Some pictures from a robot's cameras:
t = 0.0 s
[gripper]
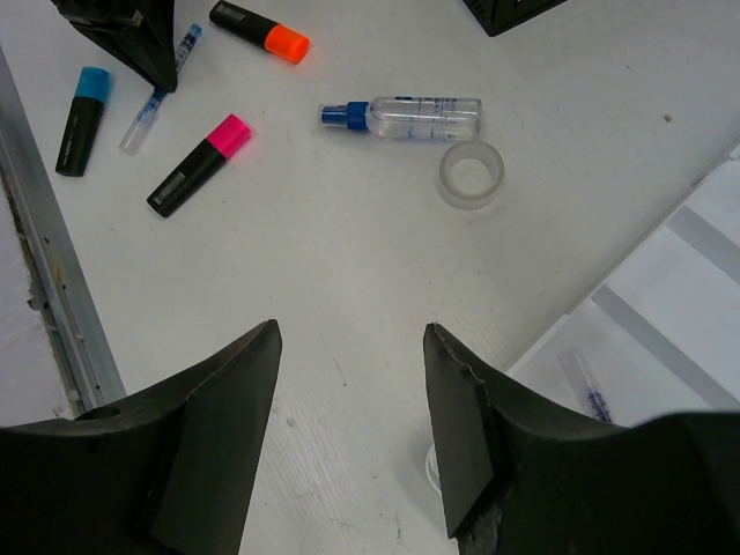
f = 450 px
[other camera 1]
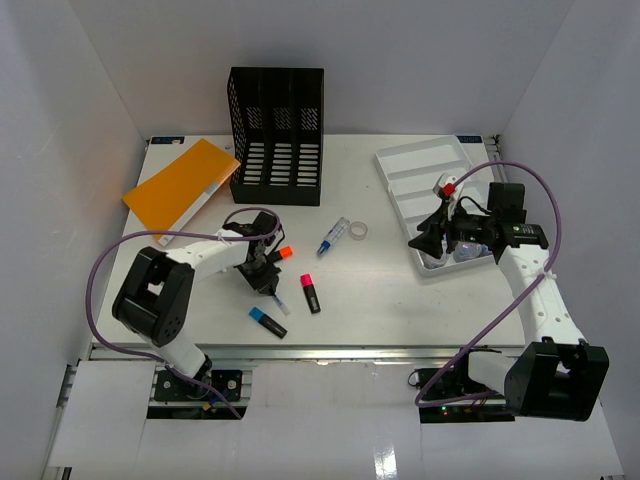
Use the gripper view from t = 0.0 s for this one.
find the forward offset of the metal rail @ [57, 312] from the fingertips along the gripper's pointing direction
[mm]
136 millimeters
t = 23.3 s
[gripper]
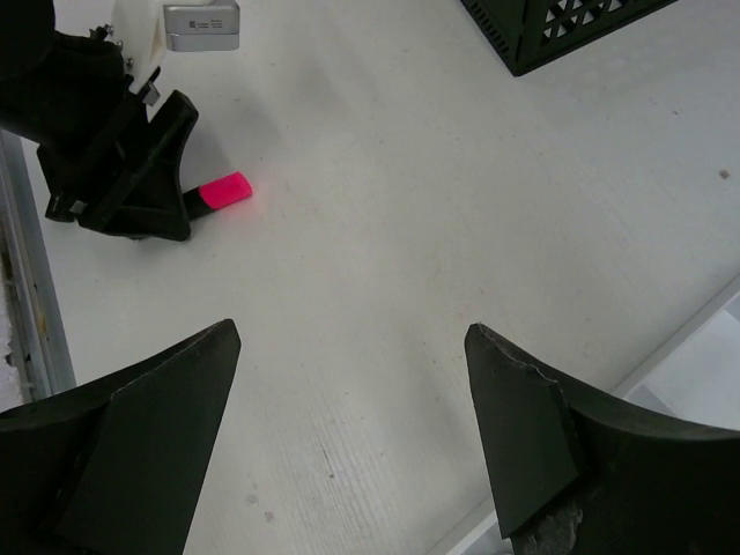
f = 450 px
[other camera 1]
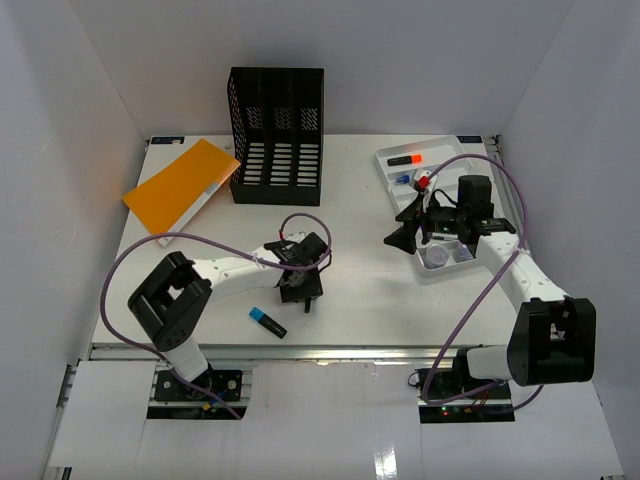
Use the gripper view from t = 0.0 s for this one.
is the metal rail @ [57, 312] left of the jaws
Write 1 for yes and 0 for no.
1
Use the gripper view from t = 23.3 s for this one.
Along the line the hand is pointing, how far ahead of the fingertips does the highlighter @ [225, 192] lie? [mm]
194 millimeters
